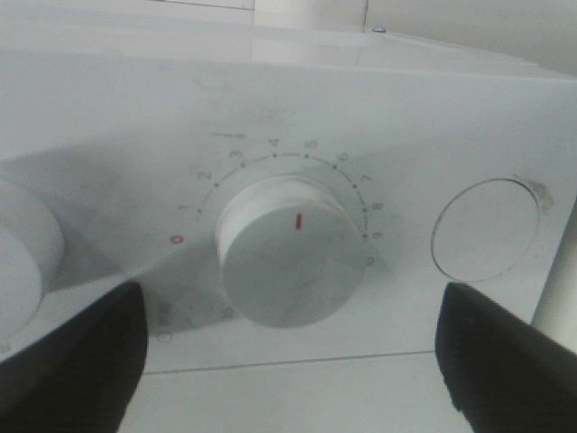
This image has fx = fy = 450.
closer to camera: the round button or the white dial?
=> white dial
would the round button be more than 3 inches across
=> Nope
